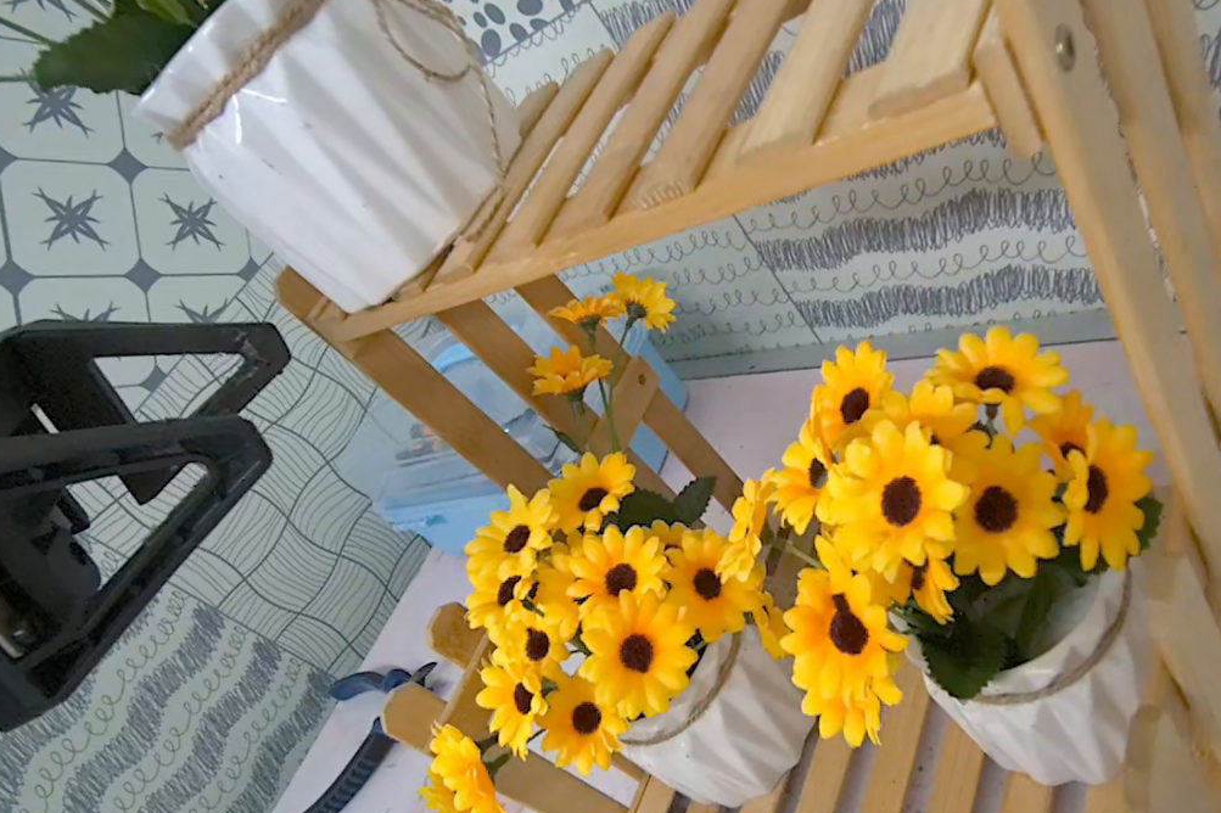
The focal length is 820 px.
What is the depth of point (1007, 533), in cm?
19.9
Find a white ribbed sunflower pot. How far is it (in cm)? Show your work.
Pixel: (325, 100)
Edges: (240, 221), (443, 7)
Size in the image = sqrt((443 - 240)**2 + (221 - 7)**2) = 295 px
True size ~ 8.8 cm
Depth = focal length * true size / size in the image = 820 * 8.8 / 295 = 24.5 cm
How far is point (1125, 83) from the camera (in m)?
0.160
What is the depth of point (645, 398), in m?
0.406
